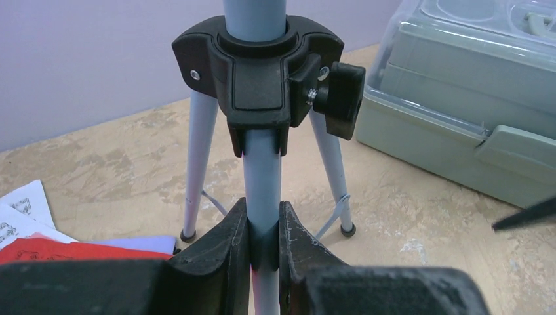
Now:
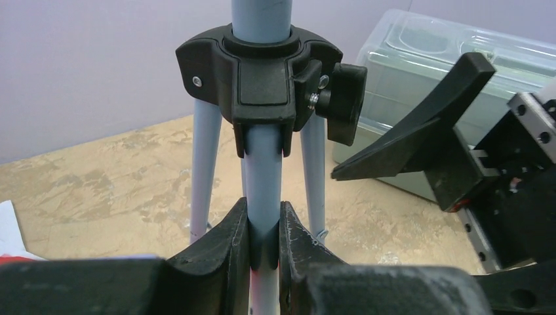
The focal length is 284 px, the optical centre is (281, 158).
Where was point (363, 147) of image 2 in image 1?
[386, 127]
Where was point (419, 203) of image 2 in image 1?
[448, 187]
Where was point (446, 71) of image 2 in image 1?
[490, 43]
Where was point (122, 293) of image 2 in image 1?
on the gripper
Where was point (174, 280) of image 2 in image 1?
on the gripper
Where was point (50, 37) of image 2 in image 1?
[62, 15]
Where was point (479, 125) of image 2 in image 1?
[526, 105]
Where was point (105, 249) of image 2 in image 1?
[127, 229]
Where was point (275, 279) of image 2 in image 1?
moved
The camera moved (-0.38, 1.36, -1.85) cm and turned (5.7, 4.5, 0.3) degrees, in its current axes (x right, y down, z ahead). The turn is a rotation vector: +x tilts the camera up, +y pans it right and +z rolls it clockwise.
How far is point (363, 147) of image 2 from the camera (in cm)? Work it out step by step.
Match in image 1: (386, 127)
Lens distortion: small
With the camera's turn undone = (386, 127) rotated by (-5.7, -4.5, -0.3) degrees = (361, 155)
Parallax in y = 155 − 147 = 8 px, too small to triangulate
Depth by eye ≈ 43.8 cm
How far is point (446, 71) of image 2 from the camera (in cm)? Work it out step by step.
Match in image 1: (490, 43)
Lens distortion: small
With the camera's turn undone = (490, 43) rotated by (-5.7, -4.5, -0.3) degrees = (451, 79)
Parallax in y = 79 − 71 = 8 px, too small to triangulate
Depth by eye ≈ 33.8 cm
